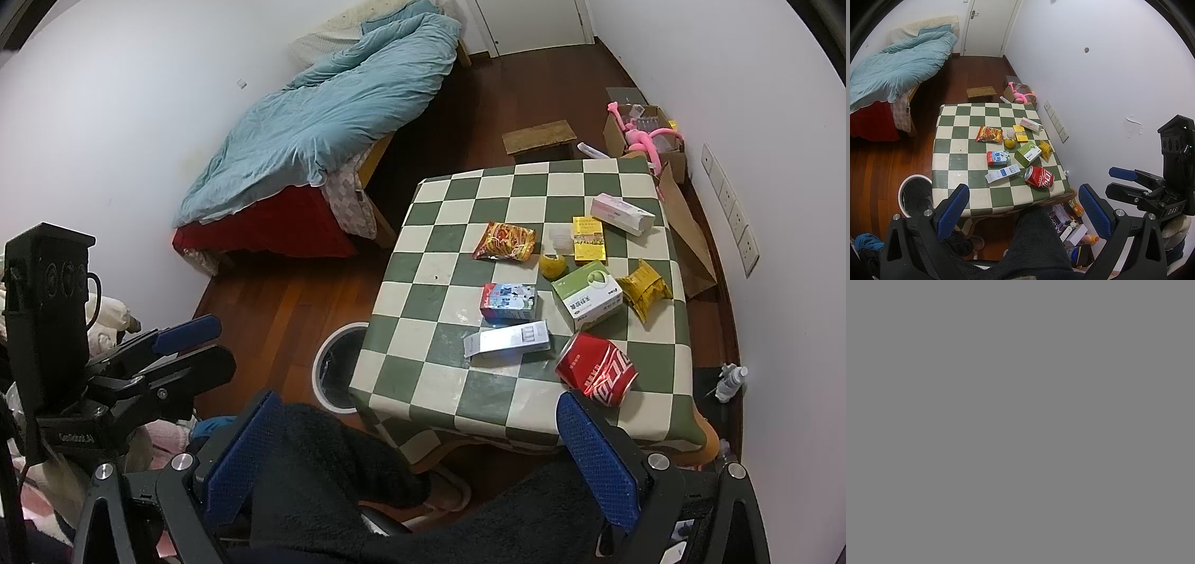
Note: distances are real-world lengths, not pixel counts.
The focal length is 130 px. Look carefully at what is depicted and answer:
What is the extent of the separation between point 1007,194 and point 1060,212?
56.9 cm

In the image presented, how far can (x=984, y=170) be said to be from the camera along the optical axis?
48.5 cm

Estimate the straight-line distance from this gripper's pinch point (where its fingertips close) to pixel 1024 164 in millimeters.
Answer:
406

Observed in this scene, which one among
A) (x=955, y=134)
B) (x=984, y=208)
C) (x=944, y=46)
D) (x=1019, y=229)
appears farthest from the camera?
(x=944, y=46)

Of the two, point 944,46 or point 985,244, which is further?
point 944,46

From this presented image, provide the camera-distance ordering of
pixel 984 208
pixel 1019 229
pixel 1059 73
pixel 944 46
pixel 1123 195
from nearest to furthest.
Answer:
pixel 1123 195 → pixel 984 208 → pixel 1019 229 → pixel 1059 73 → pixel 944 46

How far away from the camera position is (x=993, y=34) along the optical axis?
1.83 meters

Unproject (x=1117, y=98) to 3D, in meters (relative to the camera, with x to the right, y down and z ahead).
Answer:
(0.519, -0.267, 0.560)

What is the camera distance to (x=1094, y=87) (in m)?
0.69

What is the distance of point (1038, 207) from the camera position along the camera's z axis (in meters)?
0.55

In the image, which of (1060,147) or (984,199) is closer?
(984,199)

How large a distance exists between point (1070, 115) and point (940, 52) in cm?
150.6

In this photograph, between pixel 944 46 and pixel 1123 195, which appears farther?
pixel 944 46

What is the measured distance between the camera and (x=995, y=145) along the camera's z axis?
56.9 cm

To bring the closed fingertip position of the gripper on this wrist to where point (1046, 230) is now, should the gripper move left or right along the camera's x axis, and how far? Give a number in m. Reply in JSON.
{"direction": "right", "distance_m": 0.084}

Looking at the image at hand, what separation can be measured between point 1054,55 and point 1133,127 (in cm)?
92.6

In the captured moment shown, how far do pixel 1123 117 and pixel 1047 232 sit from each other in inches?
26.26

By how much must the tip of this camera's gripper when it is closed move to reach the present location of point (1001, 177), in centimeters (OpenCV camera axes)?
(-8.1, 7.6, 32.7)

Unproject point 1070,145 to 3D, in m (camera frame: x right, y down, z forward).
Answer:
(0.355, -0.006, 0.962)

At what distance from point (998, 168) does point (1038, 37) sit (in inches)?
60.07

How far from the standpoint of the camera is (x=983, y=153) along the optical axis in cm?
52.6

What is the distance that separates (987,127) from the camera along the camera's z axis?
0.58 meters

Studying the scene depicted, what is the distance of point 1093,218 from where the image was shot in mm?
79

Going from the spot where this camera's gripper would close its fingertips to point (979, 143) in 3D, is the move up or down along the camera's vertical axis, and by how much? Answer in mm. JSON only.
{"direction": "up", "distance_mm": 46}

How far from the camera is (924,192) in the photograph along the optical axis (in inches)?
23.93

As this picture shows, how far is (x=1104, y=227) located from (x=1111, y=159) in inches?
29.12

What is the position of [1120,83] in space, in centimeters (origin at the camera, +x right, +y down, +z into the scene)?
(53.0, -34.4, 51.8)
